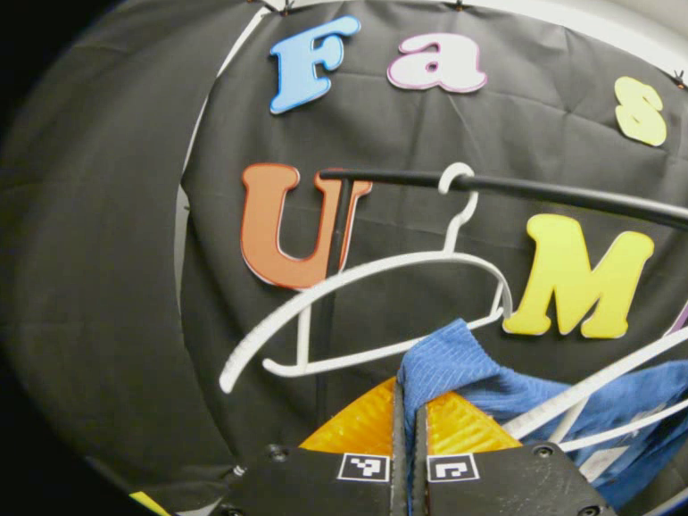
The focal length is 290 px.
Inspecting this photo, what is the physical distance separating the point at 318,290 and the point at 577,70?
2.513ft

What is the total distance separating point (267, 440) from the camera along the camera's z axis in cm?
73.6

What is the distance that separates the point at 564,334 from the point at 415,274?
357 mm

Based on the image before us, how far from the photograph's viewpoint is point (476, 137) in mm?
442

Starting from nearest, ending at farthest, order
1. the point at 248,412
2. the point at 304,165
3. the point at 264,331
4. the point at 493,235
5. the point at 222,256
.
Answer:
the point at 264,331 → the point at 493,235 → the point at 304,165 → the point at 222,256 → the point at 248,412

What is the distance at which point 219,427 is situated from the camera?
2.423 ft

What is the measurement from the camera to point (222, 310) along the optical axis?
0.656 metres

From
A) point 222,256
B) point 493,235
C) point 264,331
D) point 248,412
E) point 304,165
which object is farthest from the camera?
point 248,412

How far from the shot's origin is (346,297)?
551 mm

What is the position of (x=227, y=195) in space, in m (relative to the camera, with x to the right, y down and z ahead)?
(-0.271, -0.153, 0.598)

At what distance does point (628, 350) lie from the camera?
1.270ft

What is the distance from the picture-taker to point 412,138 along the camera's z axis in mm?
478

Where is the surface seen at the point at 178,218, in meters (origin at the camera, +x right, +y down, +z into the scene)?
(-0.439, -0.109, 0.646)

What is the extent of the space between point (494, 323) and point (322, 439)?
0.507 metres

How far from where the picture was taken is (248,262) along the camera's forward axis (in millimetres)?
605

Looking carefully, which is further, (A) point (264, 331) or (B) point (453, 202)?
(B) point (453, 202)

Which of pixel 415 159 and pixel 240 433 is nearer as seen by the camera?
pixel 415 159

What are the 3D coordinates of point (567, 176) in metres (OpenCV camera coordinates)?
(0.414, -0.181, 0.395)

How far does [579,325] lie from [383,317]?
42.6 cm

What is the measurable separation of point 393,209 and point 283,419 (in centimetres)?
71.5

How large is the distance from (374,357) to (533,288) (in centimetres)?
40.8

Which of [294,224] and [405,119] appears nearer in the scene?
[405,119]

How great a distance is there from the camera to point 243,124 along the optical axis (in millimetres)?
571
